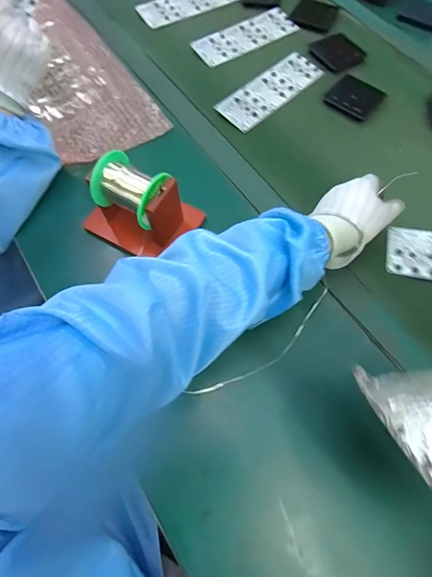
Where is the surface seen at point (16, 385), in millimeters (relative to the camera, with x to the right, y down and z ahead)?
(-112, 55, 189)

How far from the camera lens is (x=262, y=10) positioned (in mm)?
676

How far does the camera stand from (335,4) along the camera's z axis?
27.38 inches

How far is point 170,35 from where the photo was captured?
63.9 cm

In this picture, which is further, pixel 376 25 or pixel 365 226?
pixel 376 25

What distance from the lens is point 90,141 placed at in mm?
519

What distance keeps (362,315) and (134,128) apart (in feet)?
1.464

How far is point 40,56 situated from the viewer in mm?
426

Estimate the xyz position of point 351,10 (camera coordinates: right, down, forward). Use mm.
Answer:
(280, -574, 696)

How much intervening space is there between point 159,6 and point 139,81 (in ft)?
0.776

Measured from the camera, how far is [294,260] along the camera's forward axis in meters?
0.313

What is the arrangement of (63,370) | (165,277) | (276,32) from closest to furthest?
(63,370) → (165,277) → (276,32)

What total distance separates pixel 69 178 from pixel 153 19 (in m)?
0.409

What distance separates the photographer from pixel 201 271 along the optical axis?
0.920 ft

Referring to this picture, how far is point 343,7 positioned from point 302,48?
0.594 feet

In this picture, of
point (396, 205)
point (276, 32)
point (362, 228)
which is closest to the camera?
point (362, 228)

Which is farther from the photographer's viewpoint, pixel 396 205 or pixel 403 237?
pixel 403 237

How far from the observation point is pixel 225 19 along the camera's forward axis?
667 mm

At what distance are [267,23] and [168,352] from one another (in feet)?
2.306

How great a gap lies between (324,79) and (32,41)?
1.516 feet

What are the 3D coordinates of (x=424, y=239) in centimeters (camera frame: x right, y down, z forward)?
(28.0, -6.6, 45.3)

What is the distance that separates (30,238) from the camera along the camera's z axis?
0.485 m

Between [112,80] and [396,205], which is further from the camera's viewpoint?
[112,80]
